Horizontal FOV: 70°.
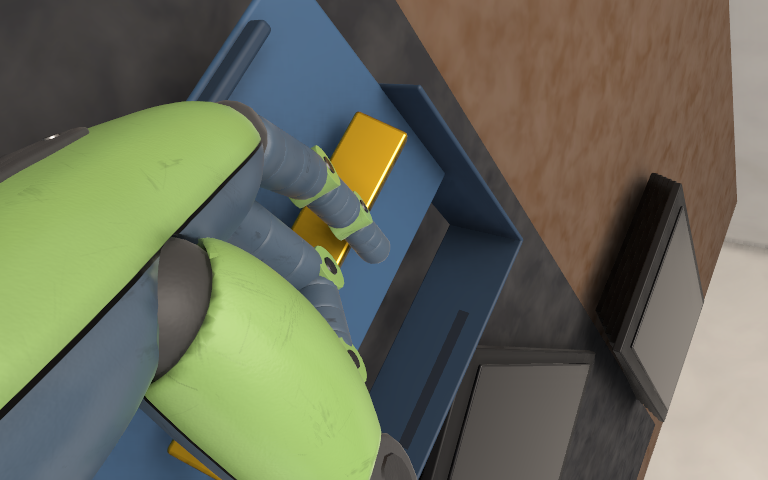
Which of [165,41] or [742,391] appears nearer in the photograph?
[165,41]

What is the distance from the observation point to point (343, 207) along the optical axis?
0.20 m

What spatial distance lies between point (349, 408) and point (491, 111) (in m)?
0.45

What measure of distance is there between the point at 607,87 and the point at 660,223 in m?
0.20

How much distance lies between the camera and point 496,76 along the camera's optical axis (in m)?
0.50

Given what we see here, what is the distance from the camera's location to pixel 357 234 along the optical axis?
214 mm

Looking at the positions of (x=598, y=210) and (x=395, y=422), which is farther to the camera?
(x=598, y=210)

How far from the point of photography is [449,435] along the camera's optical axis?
0.47 m

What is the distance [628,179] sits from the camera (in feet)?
2.74

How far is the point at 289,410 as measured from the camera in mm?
84

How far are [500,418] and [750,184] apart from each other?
1673mm

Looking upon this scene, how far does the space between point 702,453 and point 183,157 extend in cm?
222.5

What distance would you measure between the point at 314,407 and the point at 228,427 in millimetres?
13

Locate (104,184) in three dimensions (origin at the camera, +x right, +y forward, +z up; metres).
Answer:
(-0.038, 0.075, 0.008)

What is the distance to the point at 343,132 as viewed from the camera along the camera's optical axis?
26.3 centimetres

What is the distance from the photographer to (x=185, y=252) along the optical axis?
0.266 feet

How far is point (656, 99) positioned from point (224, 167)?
35.59 inches

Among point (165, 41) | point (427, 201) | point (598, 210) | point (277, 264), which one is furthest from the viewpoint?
point (598, 210)

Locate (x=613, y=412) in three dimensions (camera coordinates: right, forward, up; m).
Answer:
(0.420, 1.013, -0.316)

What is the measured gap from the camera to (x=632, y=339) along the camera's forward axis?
720 mm

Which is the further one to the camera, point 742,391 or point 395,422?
point 742,391

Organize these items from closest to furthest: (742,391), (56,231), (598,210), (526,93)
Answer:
(56,231) < (526,93) < (598,210) < (742,391)

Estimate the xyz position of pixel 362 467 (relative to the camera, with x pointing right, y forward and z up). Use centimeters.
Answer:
(-0.4, 9.5, -3.9)
